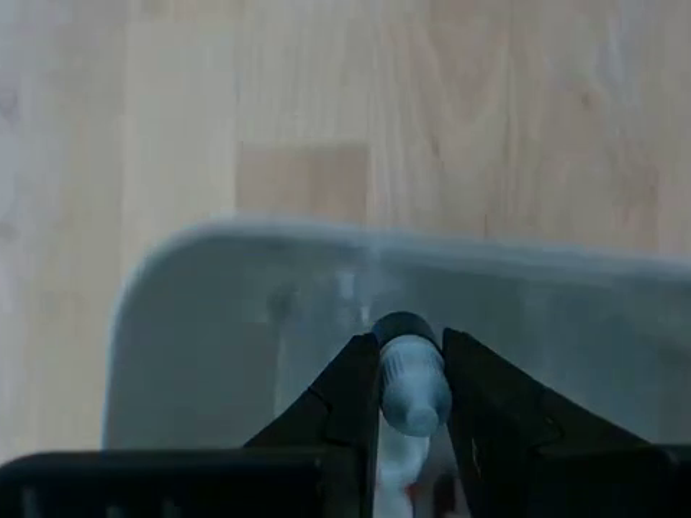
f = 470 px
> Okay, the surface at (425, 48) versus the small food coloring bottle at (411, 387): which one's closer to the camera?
small food coloring bottle at (411, 387)
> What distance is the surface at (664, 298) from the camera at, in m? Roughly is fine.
0.13
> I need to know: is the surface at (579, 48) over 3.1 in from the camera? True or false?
true
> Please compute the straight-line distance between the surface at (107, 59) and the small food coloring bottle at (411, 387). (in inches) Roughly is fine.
6
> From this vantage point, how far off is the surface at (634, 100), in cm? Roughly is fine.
13
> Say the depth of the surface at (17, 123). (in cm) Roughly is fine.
18
